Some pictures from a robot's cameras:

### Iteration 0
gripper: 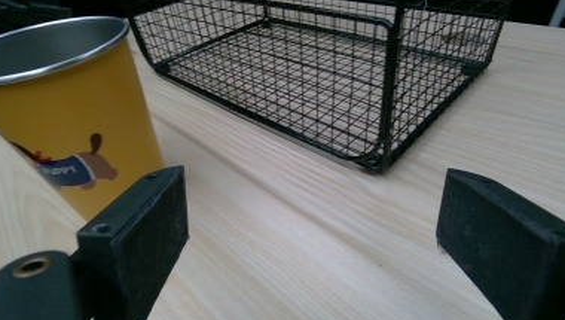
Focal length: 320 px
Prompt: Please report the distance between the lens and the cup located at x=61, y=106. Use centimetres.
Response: 14.4 centimeters

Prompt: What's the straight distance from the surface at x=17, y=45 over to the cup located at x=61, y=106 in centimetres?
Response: 7.7 centimeters

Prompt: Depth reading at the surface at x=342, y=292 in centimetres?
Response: 16.4 centimeters


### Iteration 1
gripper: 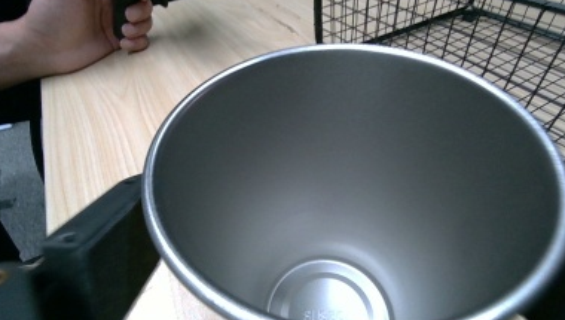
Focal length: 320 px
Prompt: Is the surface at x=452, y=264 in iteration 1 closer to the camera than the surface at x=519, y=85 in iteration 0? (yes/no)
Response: Yes

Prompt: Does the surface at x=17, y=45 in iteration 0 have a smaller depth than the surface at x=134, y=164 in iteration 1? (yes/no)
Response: Yes

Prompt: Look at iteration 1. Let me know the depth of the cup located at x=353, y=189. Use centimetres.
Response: 11.6 centimeters

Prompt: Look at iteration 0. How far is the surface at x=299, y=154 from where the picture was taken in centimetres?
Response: 25.2 centimeters

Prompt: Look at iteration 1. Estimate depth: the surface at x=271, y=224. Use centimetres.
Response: 11.9 centimeters

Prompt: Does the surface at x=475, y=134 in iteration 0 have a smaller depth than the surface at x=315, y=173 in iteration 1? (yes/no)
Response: No

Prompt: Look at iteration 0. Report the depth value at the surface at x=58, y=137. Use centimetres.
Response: 15.3 centimeters

